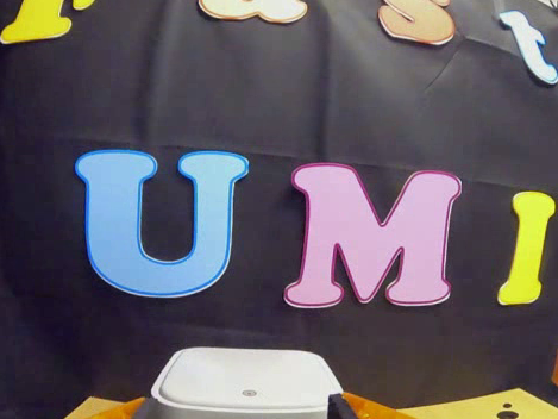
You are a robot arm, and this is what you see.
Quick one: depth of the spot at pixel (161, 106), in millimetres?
It's 689 millimetres away.
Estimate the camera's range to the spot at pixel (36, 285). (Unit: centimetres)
Estimated at 67.0 centimetres.
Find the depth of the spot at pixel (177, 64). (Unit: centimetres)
Looks like 69.8 centimetres.
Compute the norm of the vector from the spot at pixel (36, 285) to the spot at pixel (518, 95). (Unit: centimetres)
About 123.3 centimetres apart.
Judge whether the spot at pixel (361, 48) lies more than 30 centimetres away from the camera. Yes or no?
yes
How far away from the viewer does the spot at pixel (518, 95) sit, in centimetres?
Around 78.4 centimetres.
